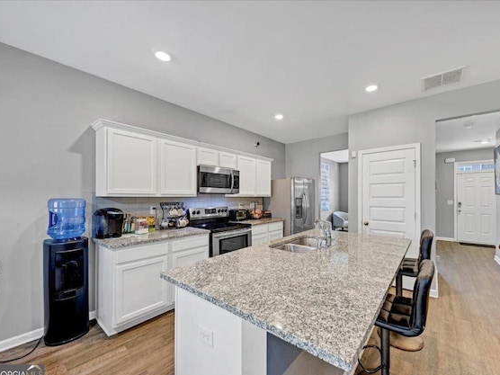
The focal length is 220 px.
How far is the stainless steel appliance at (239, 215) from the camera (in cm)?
410.2
